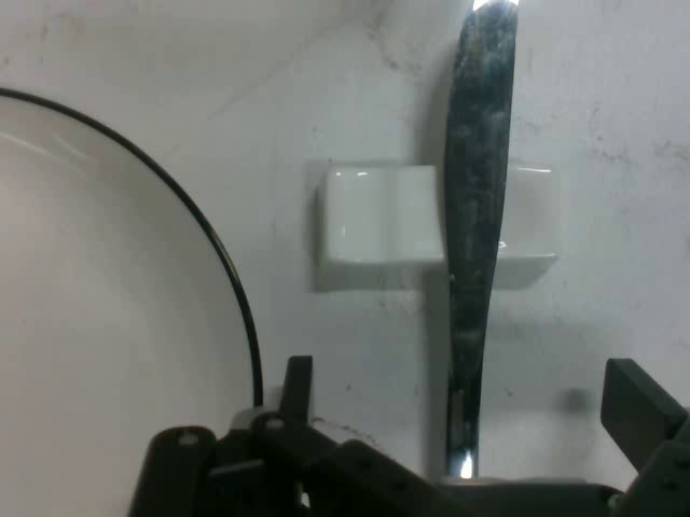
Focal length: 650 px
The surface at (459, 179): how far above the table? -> 2.0 centimetres
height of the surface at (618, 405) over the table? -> 3.5 centimetres
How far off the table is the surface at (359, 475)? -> 8.9 centimetres
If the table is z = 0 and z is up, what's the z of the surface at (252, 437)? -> 6.8 centimetres
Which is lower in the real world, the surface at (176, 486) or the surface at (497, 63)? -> the surface at (497, 63)
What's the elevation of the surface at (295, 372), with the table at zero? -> 3.5 centimetres
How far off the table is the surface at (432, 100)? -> 0.0 centimetres
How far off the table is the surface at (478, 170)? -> 2.1 centimetres
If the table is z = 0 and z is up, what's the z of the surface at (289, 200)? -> 0.0 centimetres
